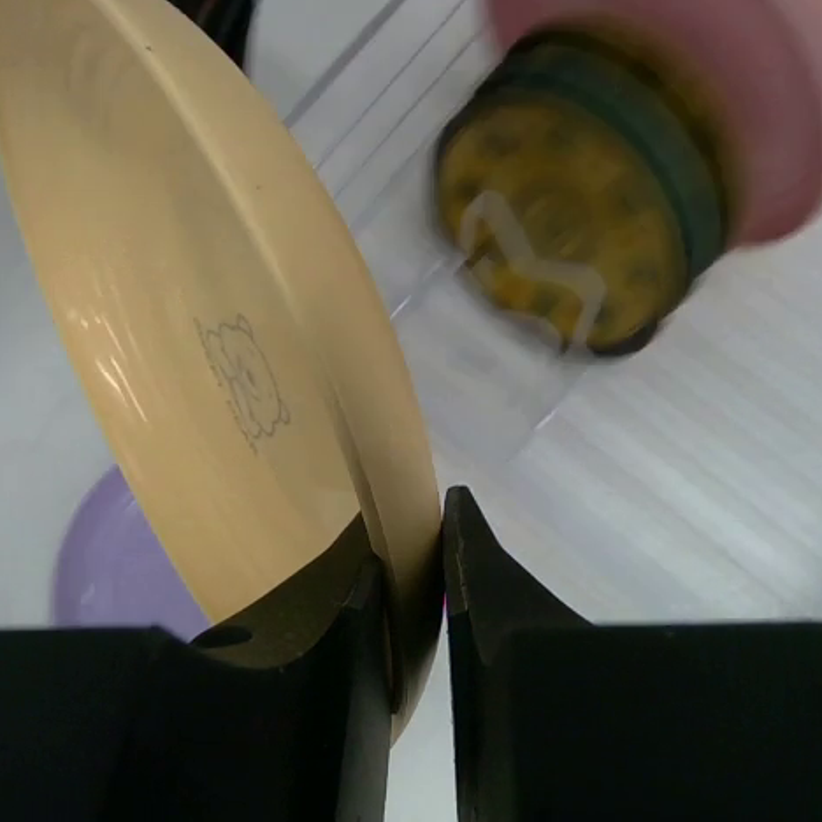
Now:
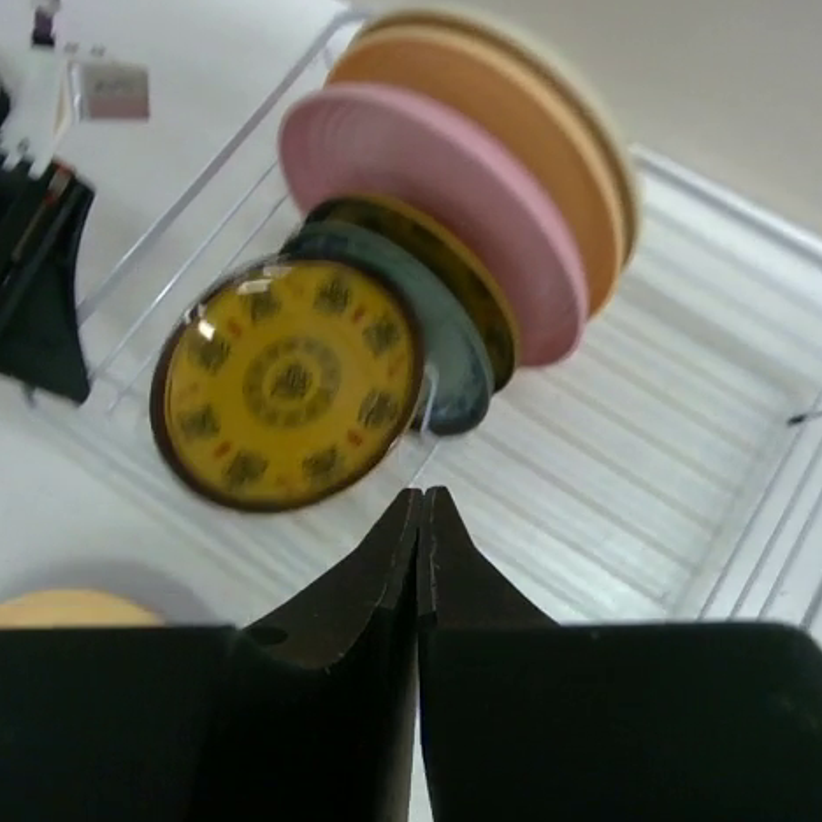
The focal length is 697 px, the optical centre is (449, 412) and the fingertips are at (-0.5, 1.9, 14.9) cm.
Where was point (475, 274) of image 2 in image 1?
[697, 123]
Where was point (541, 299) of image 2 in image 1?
[783, 153]
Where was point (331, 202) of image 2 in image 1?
[534, 37]
